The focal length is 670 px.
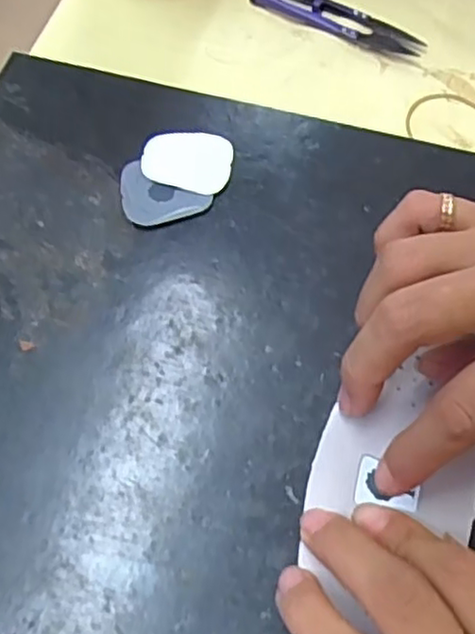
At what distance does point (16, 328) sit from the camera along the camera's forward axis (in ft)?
0.864

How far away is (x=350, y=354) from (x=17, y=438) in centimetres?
12.5

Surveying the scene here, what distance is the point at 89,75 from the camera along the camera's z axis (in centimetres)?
32.0

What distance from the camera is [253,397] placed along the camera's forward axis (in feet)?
0.828

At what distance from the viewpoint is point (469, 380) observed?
0.207m

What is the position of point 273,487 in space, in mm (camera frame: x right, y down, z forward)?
(13, 61, 239)

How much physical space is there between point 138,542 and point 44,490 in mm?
38

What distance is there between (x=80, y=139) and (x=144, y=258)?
0.069m

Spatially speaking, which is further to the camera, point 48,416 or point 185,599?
point 48,416

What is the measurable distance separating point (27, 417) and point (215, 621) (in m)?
0.099

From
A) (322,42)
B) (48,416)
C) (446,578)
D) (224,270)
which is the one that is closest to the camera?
(446,578)

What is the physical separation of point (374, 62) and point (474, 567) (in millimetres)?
265

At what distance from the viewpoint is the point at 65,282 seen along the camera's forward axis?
0.272 meters

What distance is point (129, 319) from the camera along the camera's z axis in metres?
0.266

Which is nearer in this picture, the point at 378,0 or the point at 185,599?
the point at 185,599

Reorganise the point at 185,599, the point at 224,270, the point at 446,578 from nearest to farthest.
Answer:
the point at 446,578 < the point at 185,599 < the point at 224,270

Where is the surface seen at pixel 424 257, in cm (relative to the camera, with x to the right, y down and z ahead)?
(6.3, -2.0, 22.1)

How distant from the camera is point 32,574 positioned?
0.227m

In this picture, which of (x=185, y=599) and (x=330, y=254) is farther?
(x=330, y=254)

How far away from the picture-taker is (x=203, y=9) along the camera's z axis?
372mm

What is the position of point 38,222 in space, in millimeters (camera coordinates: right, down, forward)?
(-84, -40, 283)

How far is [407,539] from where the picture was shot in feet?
0.704

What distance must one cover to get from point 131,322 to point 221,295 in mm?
37
